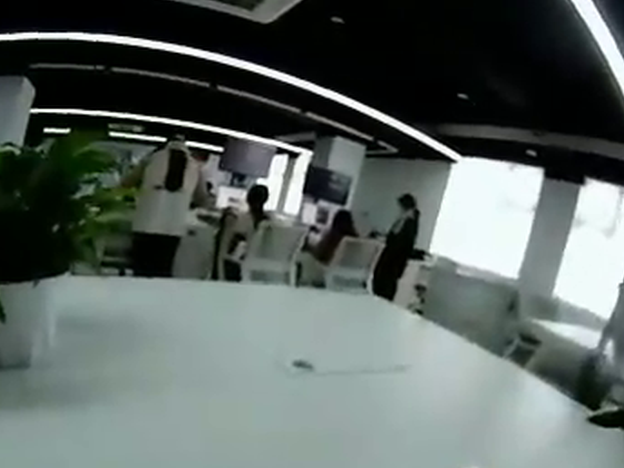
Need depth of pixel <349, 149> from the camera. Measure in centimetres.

610.2

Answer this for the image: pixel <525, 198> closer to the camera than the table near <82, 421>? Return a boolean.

False

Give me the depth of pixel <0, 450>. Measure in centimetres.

23.8

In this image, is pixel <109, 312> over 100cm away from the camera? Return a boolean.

False

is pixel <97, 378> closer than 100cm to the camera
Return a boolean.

True

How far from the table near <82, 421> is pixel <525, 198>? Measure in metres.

5.253

